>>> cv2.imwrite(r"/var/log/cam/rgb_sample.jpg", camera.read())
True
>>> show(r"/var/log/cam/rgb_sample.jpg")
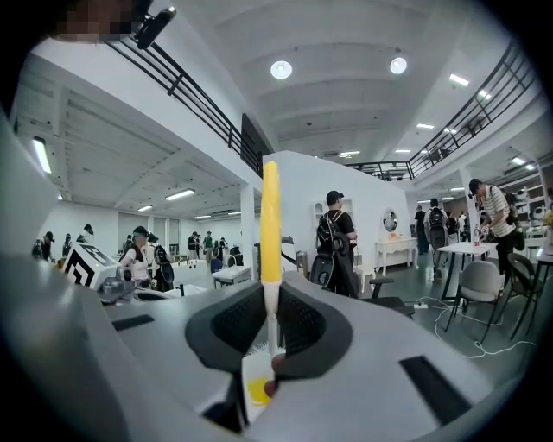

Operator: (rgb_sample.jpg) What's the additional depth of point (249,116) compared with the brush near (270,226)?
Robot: The gap is 11.5 ft.
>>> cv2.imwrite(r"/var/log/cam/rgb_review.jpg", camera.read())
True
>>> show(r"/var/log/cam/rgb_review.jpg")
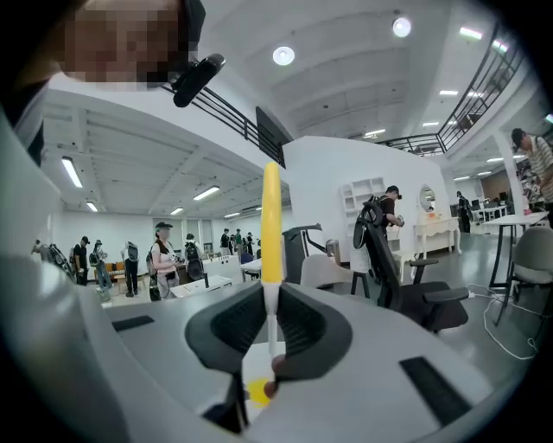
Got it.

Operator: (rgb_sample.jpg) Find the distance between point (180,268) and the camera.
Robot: I'd estimate 11.5 ft.
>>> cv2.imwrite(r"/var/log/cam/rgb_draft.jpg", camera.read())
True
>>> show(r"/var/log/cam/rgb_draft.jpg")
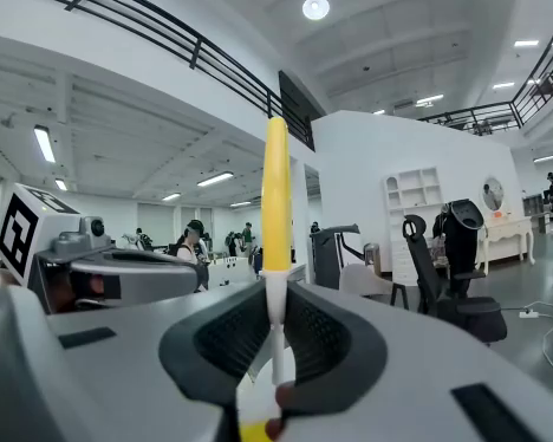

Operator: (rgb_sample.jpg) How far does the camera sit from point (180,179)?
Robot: Approximately 8.7 ft.
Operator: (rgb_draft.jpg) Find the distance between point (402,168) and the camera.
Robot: I'd say 8.9 ft.
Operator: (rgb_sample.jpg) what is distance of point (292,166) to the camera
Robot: The camera is 11.4 ft from point (292,166).
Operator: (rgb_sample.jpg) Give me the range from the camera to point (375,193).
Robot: The camera is 9.3 ft from point (375,193).
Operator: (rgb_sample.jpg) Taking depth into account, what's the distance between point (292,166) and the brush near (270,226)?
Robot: Roughly 12.3 ft.
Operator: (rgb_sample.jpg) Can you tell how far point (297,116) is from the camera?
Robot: Looks like 15.5 ft.
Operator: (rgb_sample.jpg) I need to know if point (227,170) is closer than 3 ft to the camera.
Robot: no
